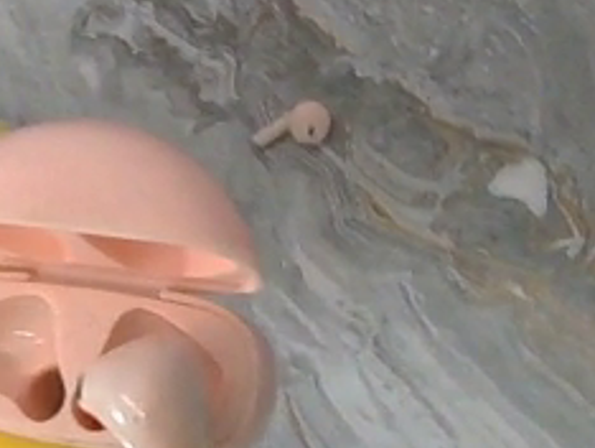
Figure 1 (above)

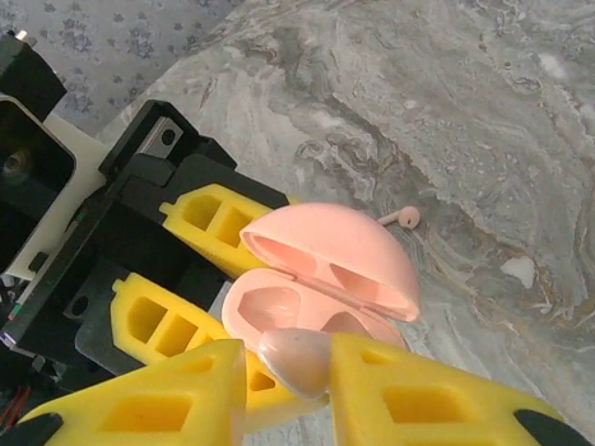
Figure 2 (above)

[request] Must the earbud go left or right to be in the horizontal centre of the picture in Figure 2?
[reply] left
